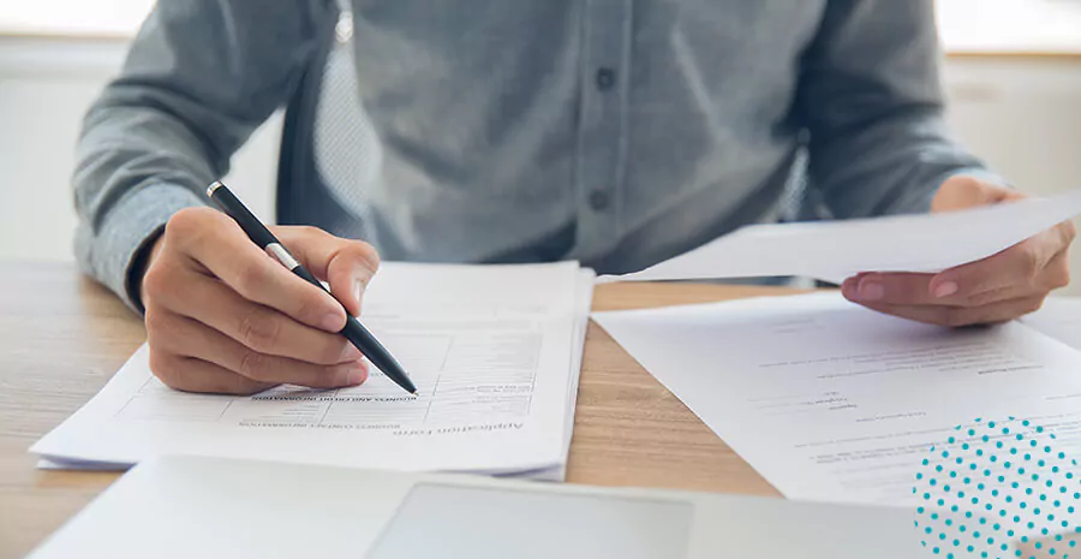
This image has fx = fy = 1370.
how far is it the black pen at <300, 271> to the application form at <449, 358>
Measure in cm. 8.5 centimeters
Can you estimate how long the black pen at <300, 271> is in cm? 13.7 centimeters
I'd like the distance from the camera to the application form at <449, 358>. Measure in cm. 66.9 centimeters
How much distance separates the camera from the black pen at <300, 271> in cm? 63.8 centimeters
